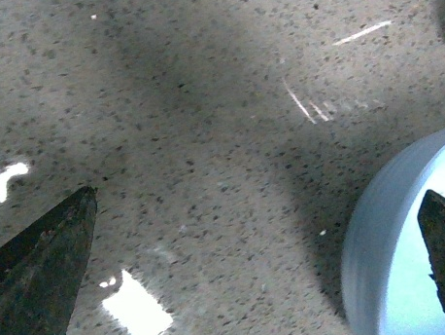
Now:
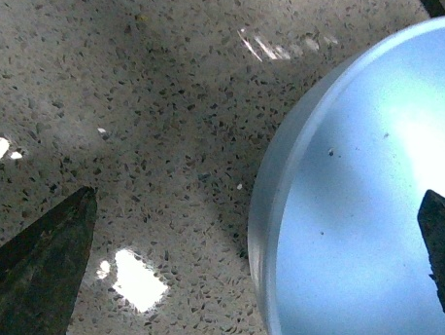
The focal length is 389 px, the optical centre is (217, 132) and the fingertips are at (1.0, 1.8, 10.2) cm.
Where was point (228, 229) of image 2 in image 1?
[313, 268]
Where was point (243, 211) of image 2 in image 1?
[325, 254]
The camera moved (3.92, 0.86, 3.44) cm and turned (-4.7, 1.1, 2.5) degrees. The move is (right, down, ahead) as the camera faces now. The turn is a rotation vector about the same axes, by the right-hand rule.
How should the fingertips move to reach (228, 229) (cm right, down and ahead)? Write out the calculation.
Same point in image 1: (313, 268)
Lens distortion: small
Without the rotation = (313, 268) rotated by (4.7, -1.1, -2.5) degrees = (308, 229)
Parallax in x = 308 - 228 = 80 px
Pixels from centre = 308 - 217 = 91 px
Depth = (focal length × move right - pixels from centre × move ahead) / parallax = (389 × 3.92 - 91 × 3.44) / 80 = (1524.88 - 313.04) / 80 = 1211.84 / 80 = 15.1 cm
Right of the camera = (x - centre x) × depth / focal length = (228 - 217) × 15.1 / 389 = 0.4 cm
Down from the camera = (y - centre y) × depth / focal length = (229 - 132) × 15.1 / 389 = 3.8 cm
From the fingertips = (right, down, depth) - fingertips = (0.4, 3.8, 15.1) - (1.0, 1.8, 10.2) = (-0.6, 2.0, 4.9) cm
If I closed now, would that point be between the fingertips? no
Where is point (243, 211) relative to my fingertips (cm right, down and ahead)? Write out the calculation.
Same point in image 1: (325, 254)
Lens distortion: small
Without the rotation = (325, 254) rotated by (4.7, -1.1, -2.5) degrees = (319, 215)
Parallax in x = 319 - 243 = 76 px
Pixels from centre = 319 - 217 = 102 px
Depth = (focal length × move right - pixels from centre × move ahead) / parallax = (389 × 3.92 - 102 × 3.44) / 76 = (1524.88 - 350.88) / 76 = 1174 / 76 = 15.4 cm
Right of the camera = (x - centre x) × depth / focal length = (243 - 217) × 15.4 / 389 = 1.0 cm
Down from the camera = (y - centre y) × depth / focal length = (211 - 132) × 15.4 / 389 = 3.1 cm
From the fingertips = (right, down, depth) - fingertips = (1.0, 3.1, 15.4) - (1.0, 1.8, 10.2) = (0.0, 1.3, 5.2) cm
If I closed now, would that point be between the fingertips? no
